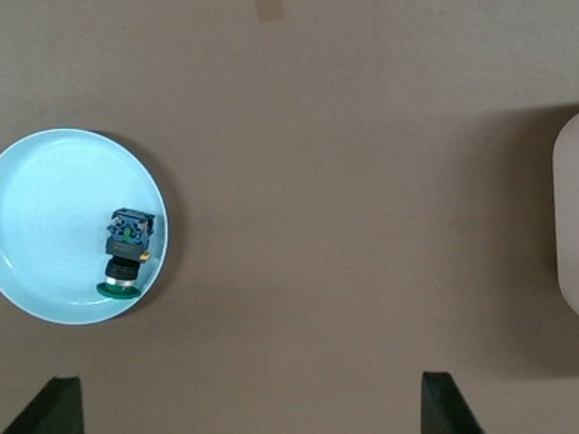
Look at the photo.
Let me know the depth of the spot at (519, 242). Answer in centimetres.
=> 53.5 centimetres.
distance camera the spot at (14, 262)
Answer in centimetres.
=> 55.8 centimetres.
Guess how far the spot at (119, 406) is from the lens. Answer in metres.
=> 0.585 metres.
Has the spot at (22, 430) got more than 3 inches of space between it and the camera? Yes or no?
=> Yes.
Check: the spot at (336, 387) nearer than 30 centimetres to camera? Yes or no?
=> No.
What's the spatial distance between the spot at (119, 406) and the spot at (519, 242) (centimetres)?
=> 41.9 centimetres.
